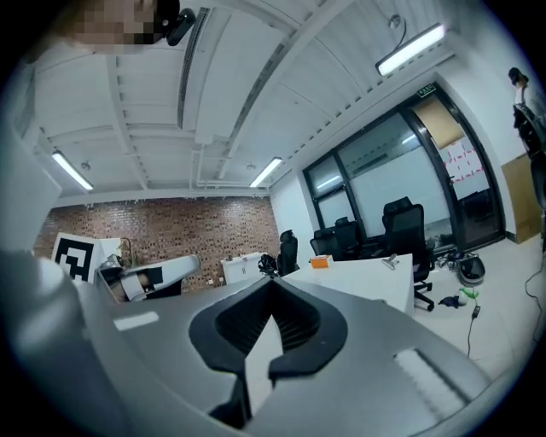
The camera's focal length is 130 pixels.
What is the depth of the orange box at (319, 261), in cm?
96.3
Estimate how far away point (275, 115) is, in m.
1.772
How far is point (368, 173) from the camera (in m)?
2.038
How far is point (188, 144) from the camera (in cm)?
185.3
